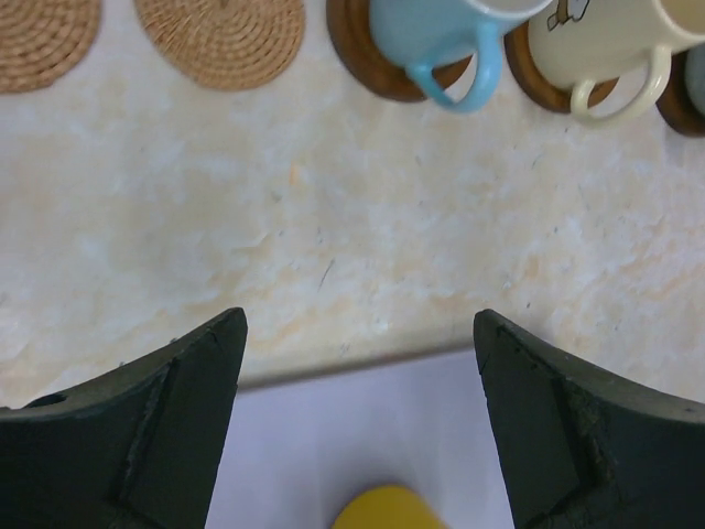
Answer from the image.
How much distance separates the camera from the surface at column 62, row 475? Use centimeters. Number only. 6.0
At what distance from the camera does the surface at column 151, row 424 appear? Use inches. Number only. 3.3
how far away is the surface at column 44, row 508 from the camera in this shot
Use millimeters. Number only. 61
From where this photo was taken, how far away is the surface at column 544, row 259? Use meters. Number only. 0.347
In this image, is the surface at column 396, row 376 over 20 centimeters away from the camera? Yes.
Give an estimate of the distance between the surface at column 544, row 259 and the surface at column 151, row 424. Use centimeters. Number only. 32.8
